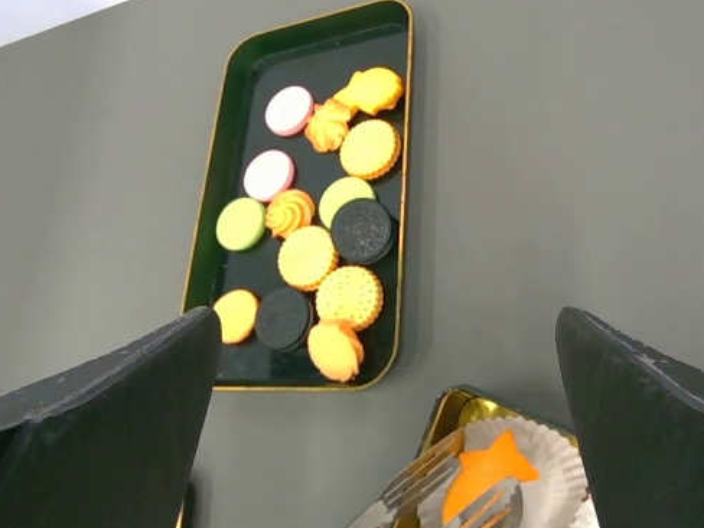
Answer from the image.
Q1. For alignment with the dark tray at [319, 52], would you move the gripper left or right?
A1. left

Q2. How far should I advance the hand so its fingertips are level with the dark tray at [319, 52]? Report lengths in millimeters. Number only.
A2. 369

